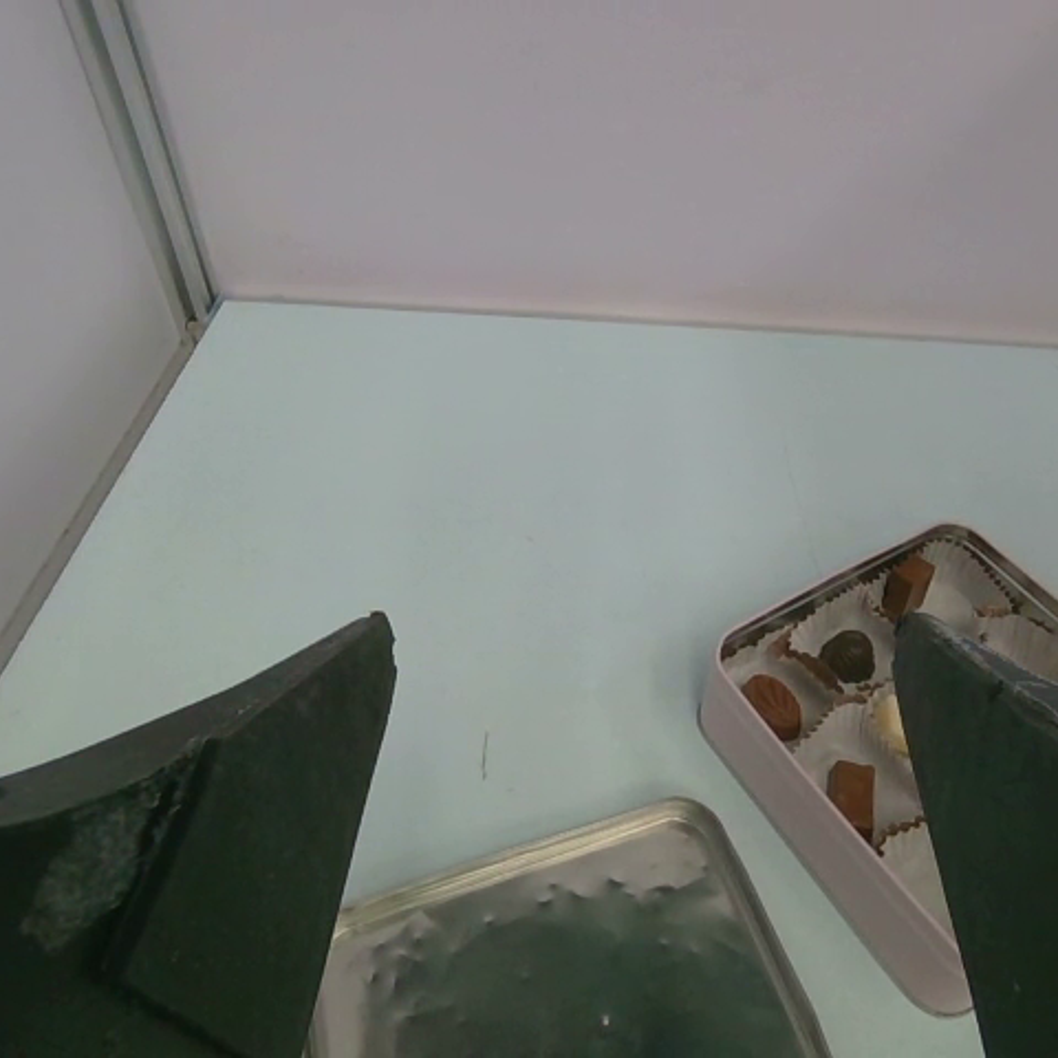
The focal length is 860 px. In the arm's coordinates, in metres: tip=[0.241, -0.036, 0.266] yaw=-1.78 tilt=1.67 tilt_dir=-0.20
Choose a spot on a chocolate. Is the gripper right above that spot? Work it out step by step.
Chocolate: pixel (783, 710)
Spot straight below the gripper: (599, 1053)
Error right in the image ≈ 0.084 m
Error up in the image ≈ 0.148 m
Image right, in the arm's axes = (cos(yaw), sin(yaw)) = (cos(-1.78), sin(-1.78)) = (-0.208, -0.978)
Image up, in the arm's axes = (-sin(yaw), cos(yaw)) = (0.978, -0.208)
Move = error right · image right + error up · image up = 0.084 · (-0.208, -0.978) + 0.148 · (0.978, -0.208) = (0.127, -0.113) m
New position = tip + move = (0.241, -0.036) + (0.127, -0.113) = (0.368, -0.149) m
Length of the move = √(0.127² + (-0.113)²) = 0.170 m
Lined up (within 0.02 m)? 0.170 ≥ 0.02, so no
